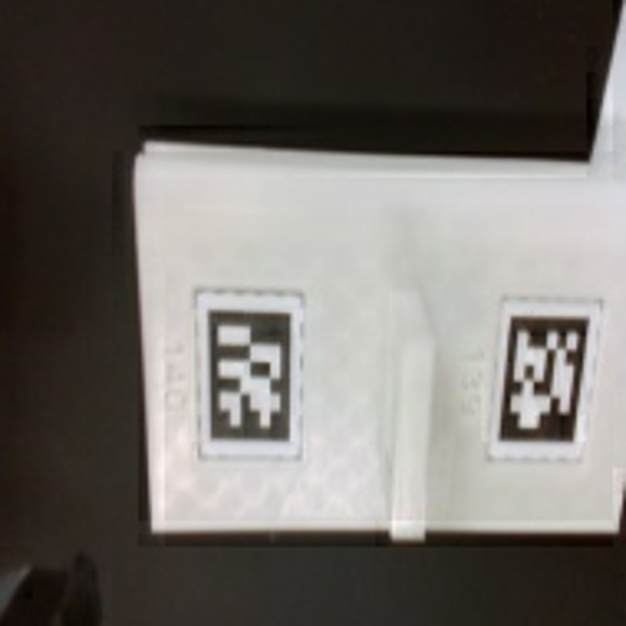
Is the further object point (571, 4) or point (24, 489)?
point (24, 489)

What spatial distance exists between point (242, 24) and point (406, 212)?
46 mm

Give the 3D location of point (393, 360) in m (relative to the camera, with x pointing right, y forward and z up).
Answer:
(0.018, 0.118, -0.006)

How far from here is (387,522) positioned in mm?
136

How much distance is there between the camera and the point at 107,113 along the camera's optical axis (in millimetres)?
127

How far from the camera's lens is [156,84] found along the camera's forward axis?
0.126 m

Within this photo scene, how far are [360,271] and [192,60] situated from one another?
0.049 metres

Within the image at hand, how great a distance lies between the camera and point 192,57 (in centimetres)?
12.5

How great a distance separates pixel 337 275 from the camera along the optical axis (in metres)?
0.123

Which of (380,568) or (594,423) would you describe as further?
(380,568)

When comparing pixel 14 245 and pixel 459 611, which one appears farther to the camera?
pixel 459 611

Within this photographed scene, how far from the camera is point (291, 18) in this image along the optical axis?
0.124 m

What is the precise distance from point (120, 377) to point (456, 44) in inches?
3.88

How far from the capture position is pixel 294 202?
12.0cm

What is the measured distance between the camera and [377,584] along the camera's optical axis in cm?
15.5

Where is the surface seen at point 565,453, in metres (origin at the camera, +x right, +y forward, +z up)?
(0.066, 0.134, -0.021)

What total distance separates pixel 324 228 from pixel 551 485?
0.072 m

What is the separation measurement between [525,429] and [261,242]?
0.237ft

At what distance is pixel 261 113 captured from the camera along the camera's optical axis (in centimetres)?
12.8

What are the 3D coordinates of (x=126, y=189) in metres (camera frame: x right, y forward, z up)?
(-0.046, 0.130, 0.017)

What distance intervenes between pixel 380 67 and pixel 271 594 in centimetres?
9.0
